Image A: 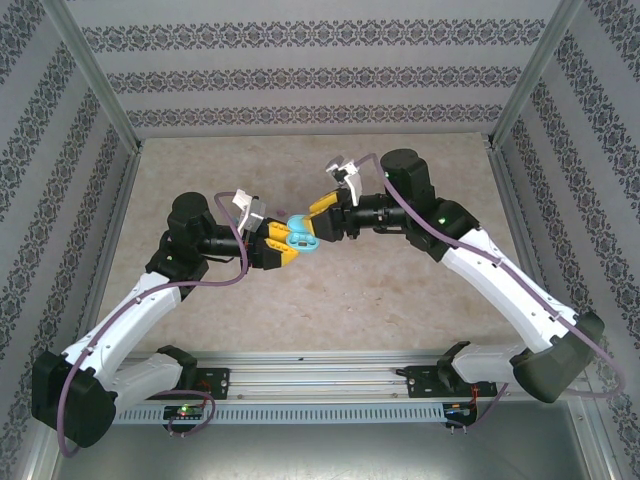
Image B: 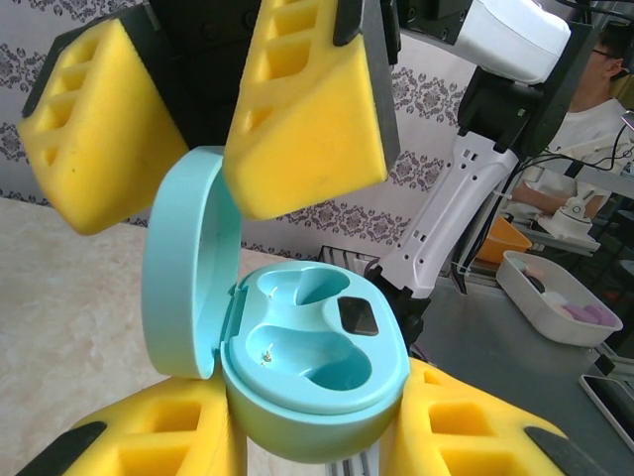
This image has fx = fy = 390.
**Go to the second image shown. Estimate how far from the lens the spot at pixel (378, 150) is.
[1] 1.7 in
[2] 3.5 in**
2

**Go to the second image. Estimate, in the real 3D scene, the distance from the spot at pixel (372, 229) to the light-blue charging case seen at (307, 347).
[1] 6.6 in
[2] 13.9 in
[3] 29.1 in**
3

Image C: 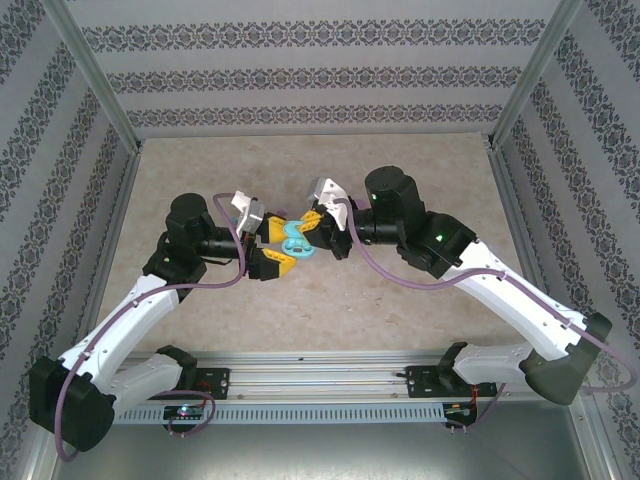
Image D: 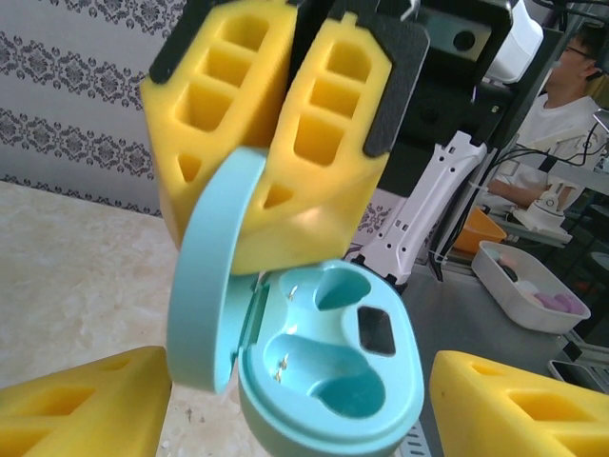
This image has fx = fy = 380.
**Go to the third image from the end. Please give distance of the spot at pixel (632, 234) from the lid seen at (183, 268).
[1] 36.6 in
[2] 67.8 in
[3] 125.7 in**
3

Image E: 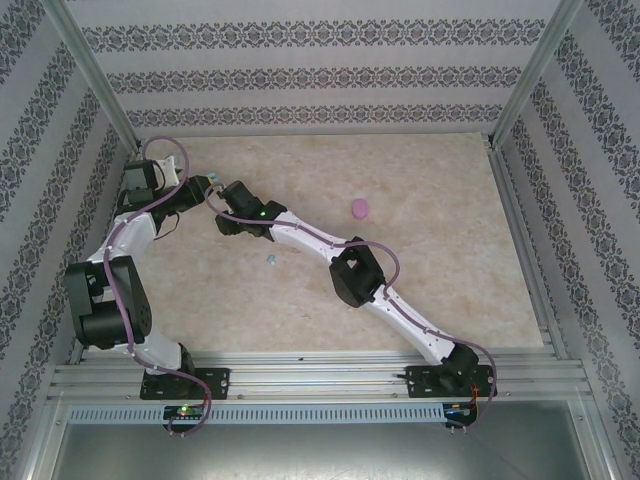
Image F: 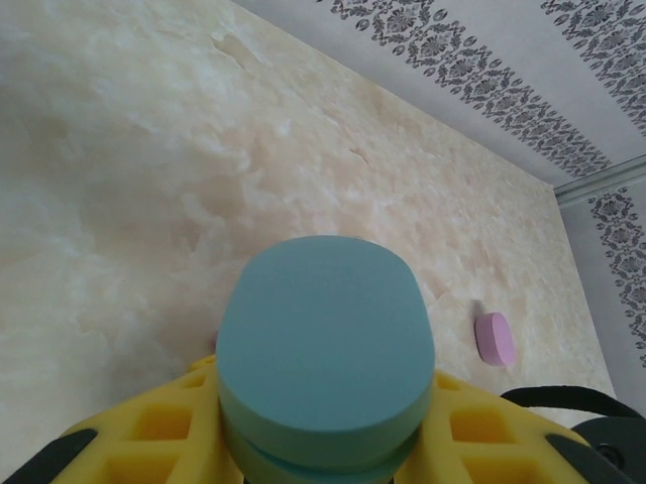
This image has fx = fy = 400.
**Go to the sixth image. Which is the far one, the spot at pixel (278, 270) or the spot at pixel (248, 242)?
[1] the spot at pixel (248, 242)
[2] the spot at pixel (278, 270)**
1

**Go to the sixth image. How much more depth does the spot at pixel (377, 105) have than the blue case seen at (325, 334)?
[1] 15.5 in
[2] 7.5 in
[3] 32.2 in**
1

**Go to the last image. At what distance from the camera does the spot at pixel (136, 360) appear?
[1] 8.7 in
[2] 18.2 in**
1

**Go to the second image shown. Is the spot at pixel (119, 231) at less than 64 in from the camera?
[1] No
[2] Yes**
2

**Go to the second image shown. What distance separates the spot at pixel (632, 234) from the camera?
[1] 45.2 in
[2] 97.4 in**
2

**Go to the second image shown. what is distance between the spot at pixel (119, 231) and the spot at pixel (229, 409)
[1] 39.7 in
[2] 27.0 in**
2

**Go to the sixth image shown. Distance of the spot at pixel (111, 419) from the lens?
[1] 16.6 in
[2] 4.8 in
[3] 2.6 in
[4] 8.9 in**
3

